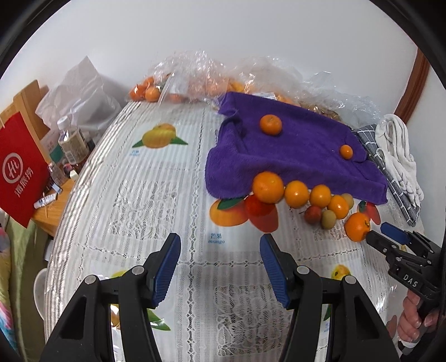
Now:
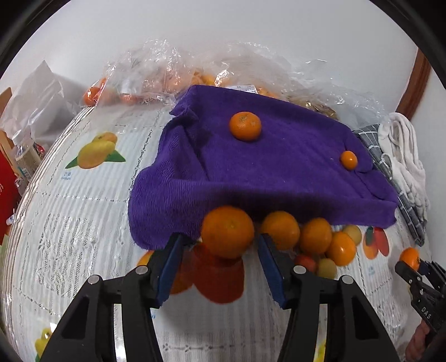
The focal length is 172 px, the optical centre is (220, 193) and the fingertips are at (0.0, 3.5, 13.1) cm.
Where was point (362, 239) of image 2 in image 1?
[355, 205]
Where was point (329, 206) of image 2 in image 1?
[330, 180]
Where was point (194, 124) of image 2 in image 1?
[240, 122]
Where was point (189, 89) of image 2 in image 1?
[227, 95]
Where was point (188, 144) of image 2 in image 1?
[238, 135]
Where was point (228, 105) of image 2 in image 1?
[257, 109]
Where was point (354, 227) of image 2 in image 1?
[348, 194]
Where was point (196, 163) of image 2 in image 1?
[243, 147]
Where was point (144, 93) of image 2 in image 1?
[190, 95]
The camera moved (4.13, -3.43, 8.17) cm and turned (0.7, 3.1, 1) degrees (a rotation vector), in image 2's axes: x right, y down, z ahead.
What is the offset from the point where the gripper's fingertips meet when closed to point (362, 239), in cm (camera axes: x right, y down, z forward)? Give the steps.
Match in image 1: (355, 205)
Lens distortion: too large to triangulate
Estimated depth ≈ 15.8 cm
Right of the camera ≈ 18.2 cm
Down from the camera ≈ 5.9 cm
Offset = (right, down, depth) - fingertips = (18.2, 5.9, 15.8) - (0.0, 3.5, 13.1) = (18.2, 2.4, 2.7) cm
Between the fingers? no
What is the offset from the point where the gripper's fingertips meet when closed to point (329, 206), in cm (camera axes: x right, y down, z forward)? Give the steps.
Match in image 1: (330, 180)
Lens distortion: too large to triangulate
Estimated depth ≈ 13.7 cm
Right of the camera ≈ 10.2 cm
Down from the camera ≈ 1.2 cm
Offset = (right, down, depth) - fingertips = (10.2, 1.2, 13.7) - (0.0, 3.5, 13.1) = (10.2, -2.3, 0.6) cm
Between the fingers? no
